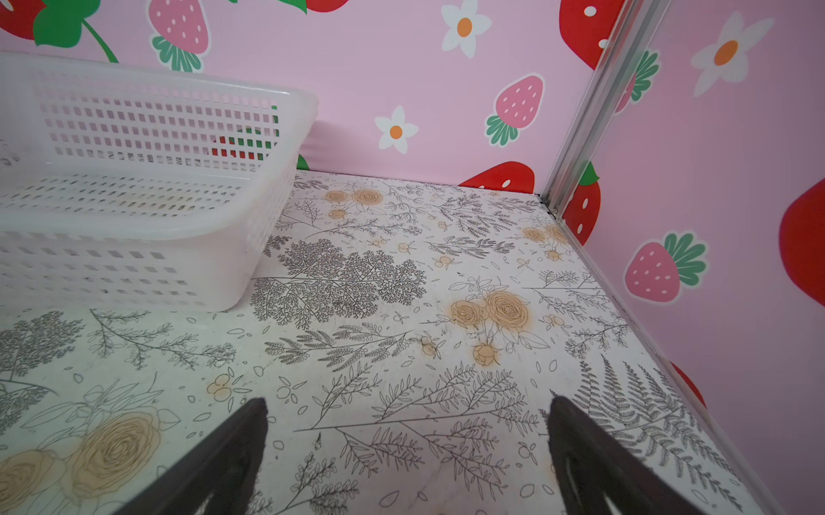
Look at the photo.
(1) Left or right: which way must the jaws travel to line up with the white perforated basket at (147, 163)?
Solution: left
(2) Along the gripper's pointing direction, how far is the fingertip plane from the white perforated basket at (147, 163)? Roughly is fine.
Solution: 12 inches
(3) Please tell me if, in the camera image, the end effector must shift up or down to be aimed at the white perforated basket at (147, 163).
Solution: up
